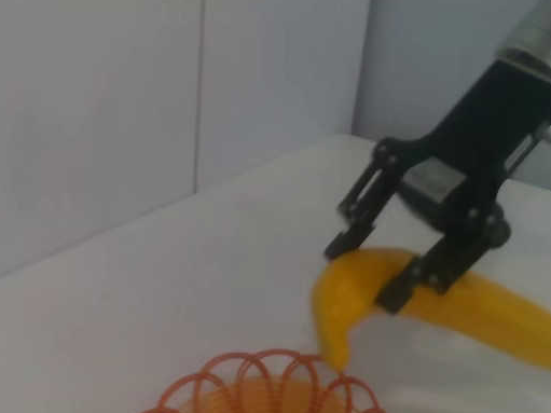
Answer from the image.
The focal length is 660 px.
Q1. Depth of the surface at (274, 390) from the viewer, in millimeters? Roughly is fine.
A1. Roughly 402 mm.

Q2. Is it the case that the surface at (299, 377) is closer to the camera than the surface at (146, 260)?
A2. Yes.

Q3. Is the surface at (88, 297) more distant from the camera than 900 mm?
A3. No.

Q4. If I'm looking through this camera, how far away is the surface at (50, 42), in millimeters? Roughly is fine.
A4. Roughly 508 mm.

Q5. Where along the depth axis is the surface at (84, 80), counting from the camera, in millimeters? Roughly is fine.
A5. Roughly 547 mm.

Q6. please estimate depth for the surface at (129, 71)
Answer in millimeters. Roughly is fine.
A6. Roughly 585 mm.

